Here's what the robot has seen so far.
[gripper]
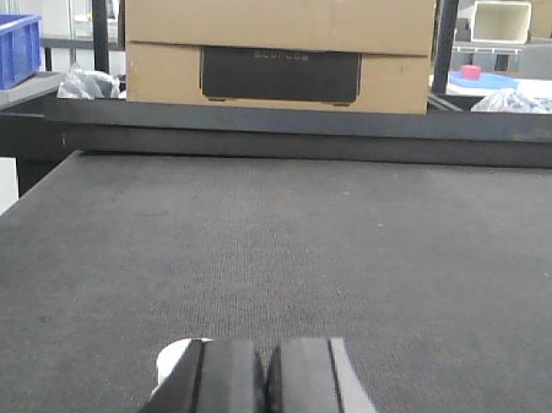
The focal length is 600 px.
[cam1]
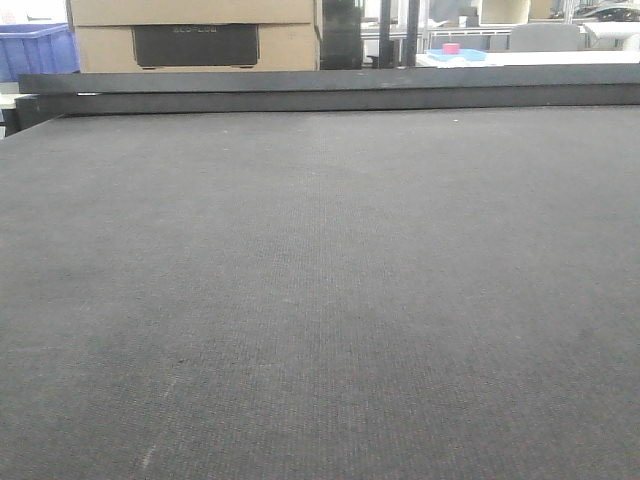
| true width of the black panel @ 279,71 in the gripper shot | 7.9 centimetres |
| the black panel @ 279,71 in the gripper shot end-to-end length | 26.0 centimetres |
